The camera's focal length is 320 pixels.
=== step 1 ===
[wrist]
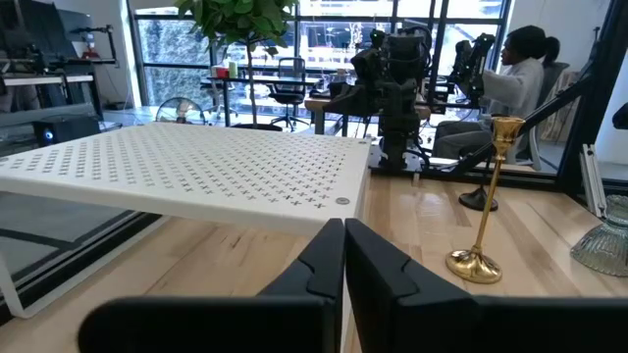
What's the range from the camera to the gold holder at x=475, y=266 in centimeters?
about 40 cm
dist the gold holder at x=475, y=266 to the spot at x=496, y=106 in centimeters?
about 214 cm
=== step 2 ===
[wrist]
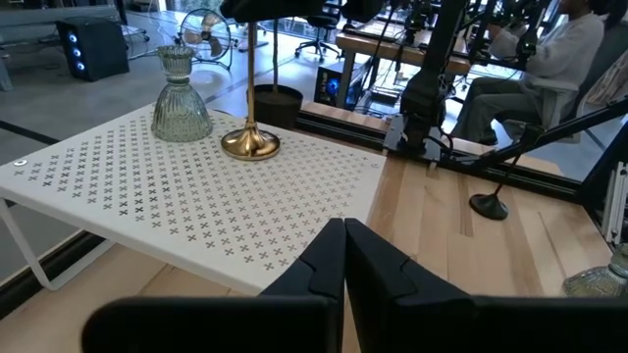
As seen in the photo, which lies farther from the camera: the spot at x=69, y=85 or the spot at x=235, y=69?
the spot at x=235, y=69
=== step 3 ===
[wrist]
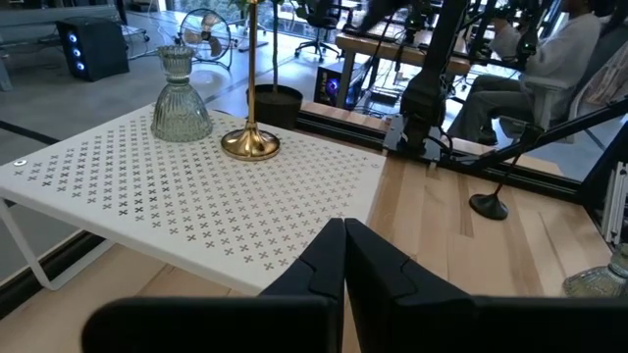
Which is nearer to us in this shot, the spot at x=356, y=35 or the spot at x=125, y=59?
the spot at x=356, y=35
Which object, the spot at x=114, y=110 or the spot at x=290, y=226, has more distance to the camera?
the spot at x=114, y=110
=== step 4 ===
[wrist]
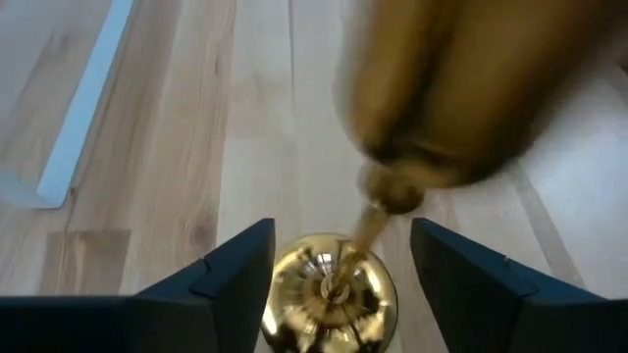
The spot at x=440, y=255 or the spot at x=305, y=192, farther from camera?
the spot at x=305, y=192
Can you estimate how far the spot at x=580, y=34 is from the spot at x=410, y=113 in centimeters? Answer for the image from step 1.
about 454 cm
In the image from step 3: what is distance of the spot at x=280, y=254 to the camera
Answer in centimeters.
about 24 cm
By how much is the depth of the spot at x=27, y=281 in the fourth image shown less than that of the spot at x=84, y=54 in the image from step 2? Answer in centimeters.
284 cm
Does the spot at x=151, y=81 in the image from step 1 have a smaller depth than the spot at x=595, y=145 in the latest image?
no
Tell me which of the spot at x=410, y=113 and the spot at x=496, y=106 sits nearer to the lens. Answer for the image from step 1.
the spot at x=410, y=113
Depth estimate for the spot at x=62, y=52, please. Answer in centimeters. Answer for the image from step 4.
about 23 cm
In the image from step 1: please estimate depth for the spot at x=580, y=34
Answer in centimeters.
about 374 cm
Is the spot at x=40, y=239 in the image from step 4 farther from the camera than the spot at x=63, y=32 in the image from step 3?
no
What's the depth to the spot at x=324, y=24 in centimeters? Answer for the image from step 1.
about 422 cm
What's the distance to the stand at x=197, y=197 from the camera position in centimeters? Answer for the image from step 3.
about 28 cm
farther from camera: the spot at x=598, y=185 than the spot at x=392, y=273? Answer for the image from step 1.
yes
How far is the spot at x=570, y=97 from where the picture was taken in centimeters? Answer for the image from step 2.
about 192 cm
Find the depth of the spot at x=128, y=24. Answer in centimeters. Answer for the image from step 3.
about 433 cm
